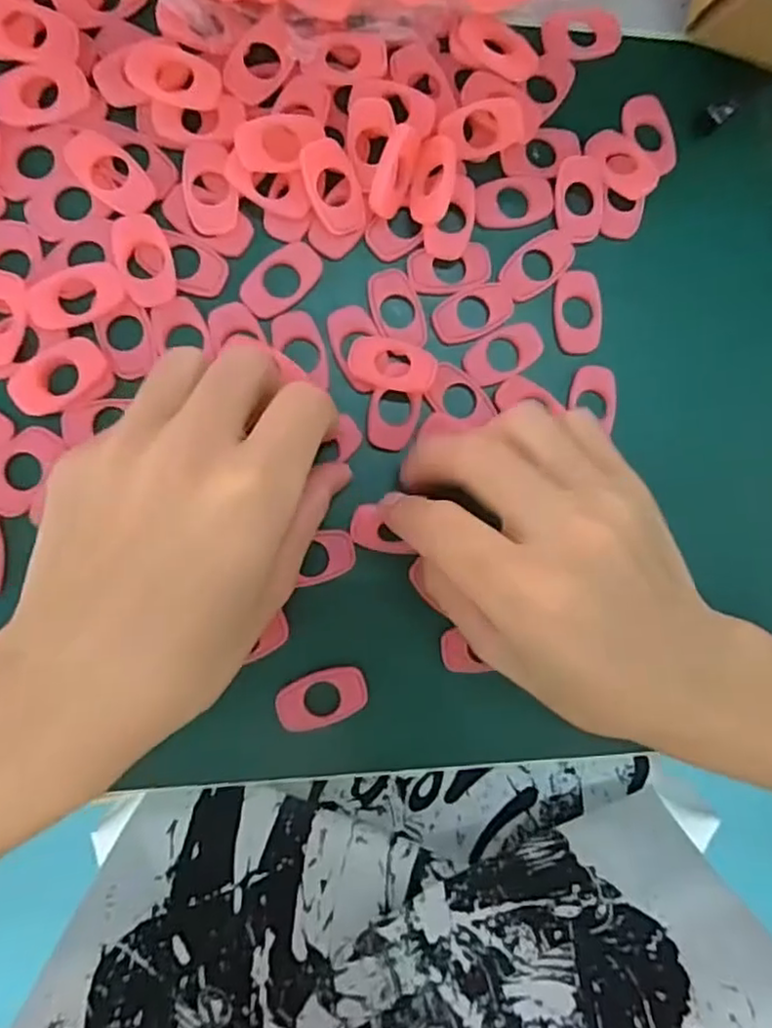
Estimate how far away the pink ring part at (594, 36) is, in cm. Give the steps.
Endpoints: (541, 39), (622, 35)
Physical size ~ 3.3 cm
Apparent size = sqrt((622 - 541)**2 + (39 - 35)**2) = 81 px
Focal length ~ 660 px
Depth = focal length * physical size / apparent size = 660 * 3.3 / 81 = 26.9 cm
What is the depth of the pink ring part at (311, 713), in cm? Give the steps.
Endpoints: (275, 714), (366, 684)
Physical size ~ 3.5 cm
Apparent size = sqrt((366 - 275)**2 + (714 - 684)**2) = 96 px
Depth = focal length * physical size / apparent size = 660 * 3.5 / 96 = 24.1 cm
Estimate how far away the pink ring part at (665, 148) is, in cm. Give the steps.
Endpoints: (627, 100), (675, 164)
Physical size ~ 3.2 cm
Apparent size = sqrt((675 - 627)**2 + (164 - 100)**2) = 80 px
Depth = focal length * physical size / apparent size = 660 * 3.2 / 80 = 26.4 cm
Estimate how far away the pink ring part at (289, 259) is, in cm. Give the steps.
Endpoints: (248, 308), (315, 251)
Physical size ~ 3.3 cm
Apparent size = sqrt((315 - 248)**2 + (308 - 251)**2) = 88 px
Depth = focal length * physical size / apparent size = 660 * 3.3 / 88 = 24.8 cm
